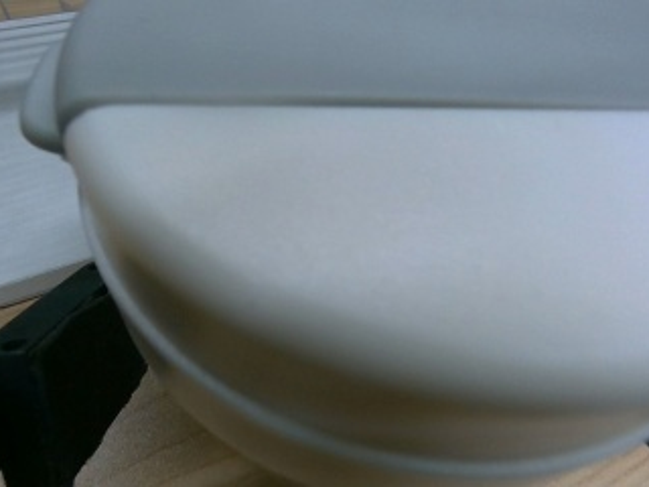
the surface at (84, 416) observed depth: 6.9 centimeters
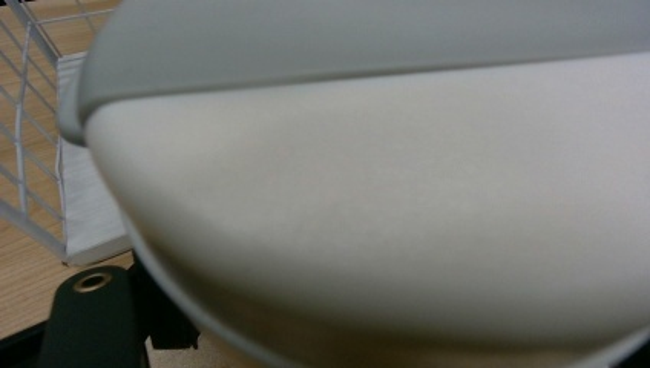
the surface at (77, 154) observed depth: 16.3 centimeters
